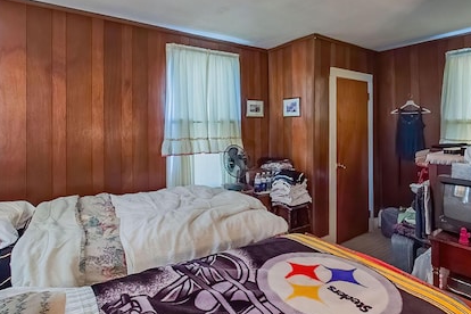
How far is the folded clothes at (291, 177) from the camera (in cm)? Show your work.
Endpoints: (275, 174), (306, 179)
Real size ≈ 35.4 cm
Apparent size = √((306 - 275)² + (179 - 174)²) = 31 px
Focal length ≈ 300 px
Distance from the camera = focal length × real size / apparent size = 300 × 35.4 / 31 = 342.6 cm
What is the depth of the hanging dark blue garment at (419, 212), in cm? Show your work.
Endpoints: (418, 188), (420, 239)
Real size ≈ 38.9 cm
Apparent size = √((420 - 418)² + (239 - 188)²) = 51 px
Distance from the camera = focal length × real size / apparent size = 300 × 38.9 / 51 = 228.8 cm
